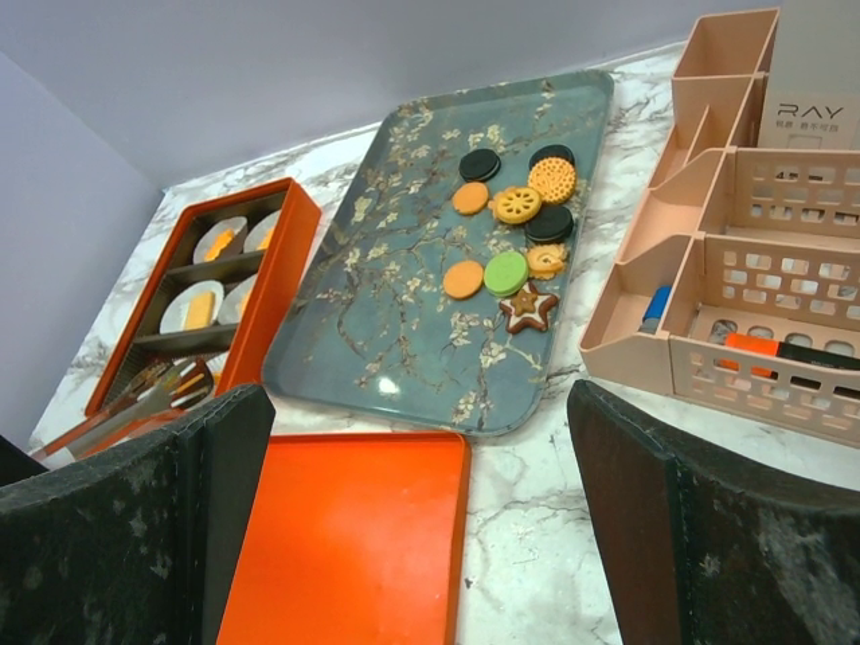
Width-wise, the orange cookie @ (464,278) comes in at 0.040 meters.
